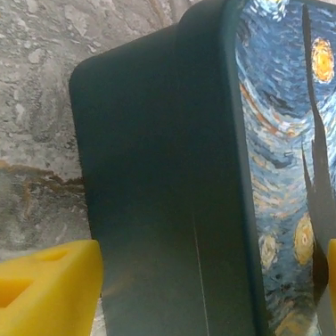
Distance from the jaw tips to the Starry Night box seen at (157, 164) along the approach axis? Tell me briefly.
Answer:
0.6 cm or so.
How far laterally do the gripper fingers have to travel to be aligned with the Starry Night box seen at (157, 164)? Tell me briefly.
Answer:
I'd say 1.3 cm to the left.
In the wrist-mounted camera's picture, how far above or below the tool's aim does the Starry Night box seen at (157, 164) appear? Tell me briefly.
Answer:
The Starry Night box seen at (157, 164) is 2.5 cm up.
